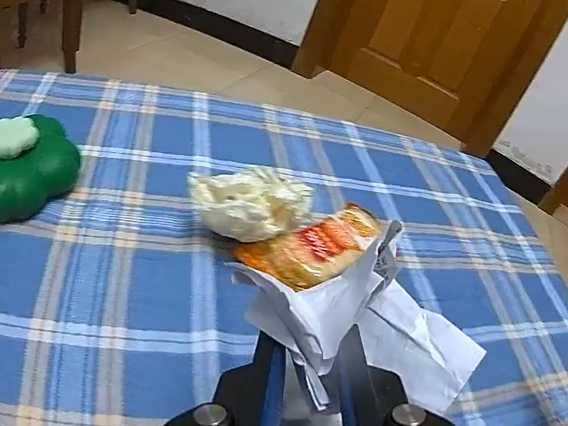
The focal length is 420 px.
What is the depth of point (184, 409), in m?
0.18
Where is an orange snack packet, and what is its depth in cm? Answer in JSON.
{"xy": [303, 257], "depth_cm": 24.5}
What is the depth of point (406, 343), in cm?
12.9
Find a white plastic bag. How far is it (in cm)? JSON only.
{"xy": [258, 202], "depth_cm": 23.3}
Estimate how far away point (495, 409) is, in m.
0.23
